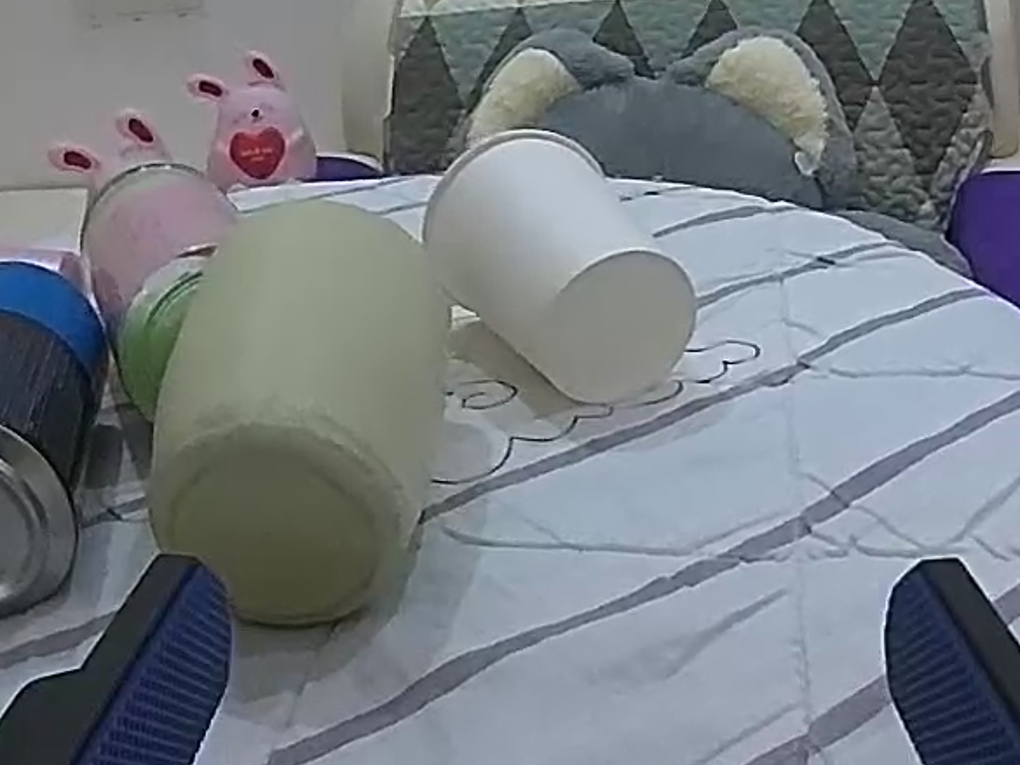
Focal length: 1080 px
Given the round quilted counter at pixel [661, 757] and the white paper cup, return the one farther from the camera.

The white paper cup.

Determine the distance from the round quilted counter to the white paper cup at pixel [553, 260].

Approximately 6.5 inches.

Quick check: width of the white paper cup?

Approximately 2.3 inches.

